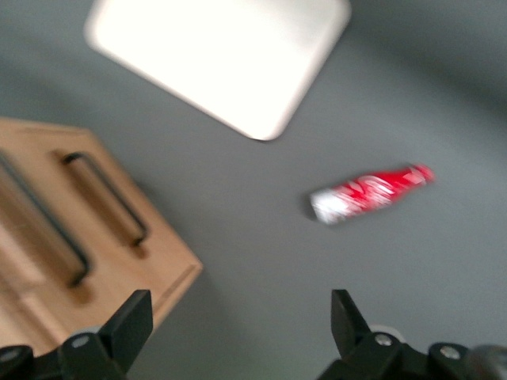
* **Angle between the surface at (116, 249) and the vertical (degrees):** 1°
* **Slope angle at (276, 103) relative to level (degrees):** 0°
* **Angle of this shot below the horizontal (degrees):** 79°
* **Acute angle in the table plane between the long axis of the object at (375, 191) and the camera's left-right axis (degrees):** 21°
